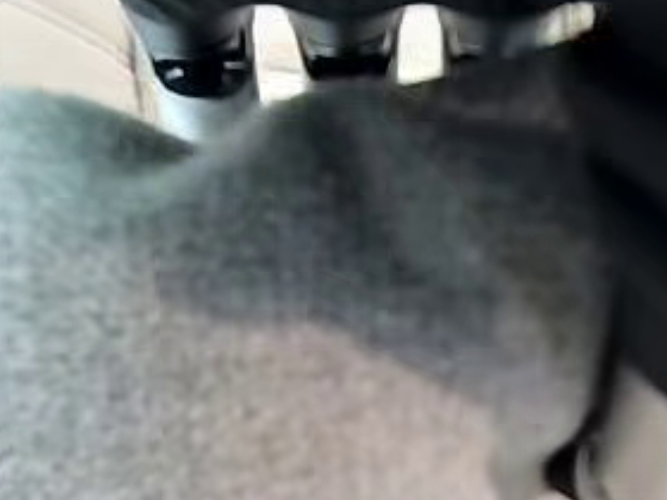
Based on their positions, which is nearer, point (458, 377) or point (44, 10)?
point (458, 377)

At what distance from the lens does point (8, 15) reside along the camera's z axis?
1.640 feet

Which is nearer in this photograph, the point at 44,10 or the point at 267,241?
the point at 267,241

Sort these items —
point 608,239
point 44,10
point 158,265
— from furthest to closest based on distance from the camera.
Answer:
point 44,10 > point 158,265 > point 608,239

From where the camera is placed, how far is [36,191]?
9.5cm

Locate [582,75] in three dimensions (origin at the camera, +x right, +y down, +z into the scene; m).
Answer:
(0.022, -0.016, 0.067)

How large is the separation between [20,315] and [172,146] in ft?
0.09

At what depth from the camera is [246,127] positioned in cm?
10.2

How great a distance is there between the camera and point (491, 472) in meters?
0.09

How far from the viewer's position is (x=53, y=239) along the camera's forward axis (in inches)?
3.65

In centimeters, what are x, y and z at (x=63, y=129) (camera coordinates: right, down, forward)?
(-3.1, -1.3, 9.9)

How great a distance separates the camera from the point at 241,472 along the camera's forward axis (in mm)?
90

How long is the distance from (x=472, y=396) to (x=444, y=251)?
19 millimetres

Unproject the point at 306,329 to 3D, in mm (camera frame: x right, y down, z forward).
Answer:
(-3, 10, 92)

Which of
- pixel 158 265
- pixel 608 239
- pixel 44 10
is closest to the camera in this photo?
pixel 608 239

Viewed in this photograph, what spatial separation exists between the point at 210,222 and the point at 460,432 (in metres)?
0.04

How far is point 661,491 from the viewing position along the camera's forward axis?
0.293ft

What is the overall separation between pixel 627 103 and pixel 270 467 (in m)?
0.06

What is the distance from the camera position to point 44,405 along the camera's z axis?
0.293 feet

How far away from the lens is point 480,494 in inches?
3.59

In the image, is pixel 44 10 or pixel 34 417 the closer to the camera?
pixel 34 417

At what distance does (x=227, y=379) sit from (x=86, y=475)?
18 millimetres
